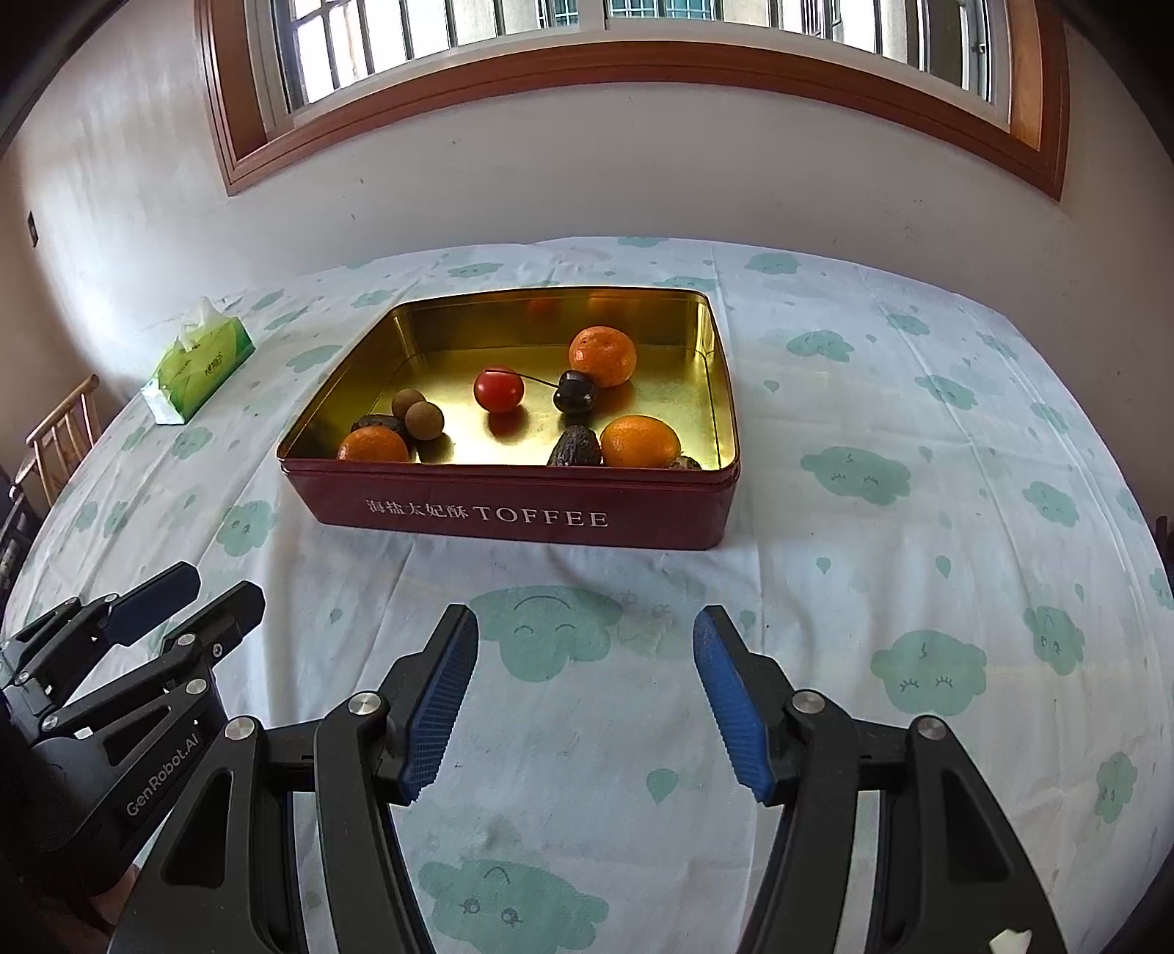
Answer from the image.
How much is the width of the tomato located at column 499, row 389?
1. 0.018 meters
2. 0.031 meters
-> 2
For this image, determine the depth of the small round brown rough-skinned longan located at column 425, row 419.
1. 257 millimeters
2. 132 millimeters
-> 1
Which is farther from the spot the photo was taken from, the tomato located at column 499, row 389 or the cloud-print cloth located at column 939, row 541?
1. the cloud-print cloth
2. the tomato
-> 2
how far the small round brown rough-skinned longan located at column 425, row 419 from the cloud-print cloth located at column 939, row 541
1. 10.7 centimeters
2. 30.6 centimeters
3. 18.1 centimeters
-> 2
